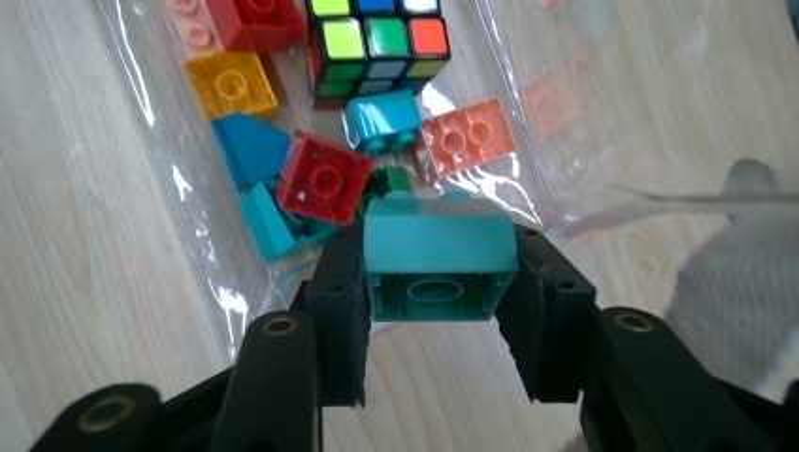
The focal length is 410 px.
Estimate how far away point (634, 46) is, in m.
0.265
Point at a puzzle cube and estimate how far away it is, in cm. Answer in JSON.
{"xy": [377, 42], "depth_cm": 16.4}
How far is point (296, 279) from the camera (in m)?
0.209
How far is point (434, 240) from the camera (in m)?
0.082
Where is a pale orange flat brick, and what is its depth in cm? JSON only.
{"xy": [468, 140], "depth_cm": 21.0}
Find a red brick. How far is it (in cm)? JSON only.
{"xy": [323, 179], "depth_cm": 17.3}
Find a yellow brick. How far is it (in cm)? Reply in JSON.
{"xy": [232, 85], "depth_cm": 18.6}
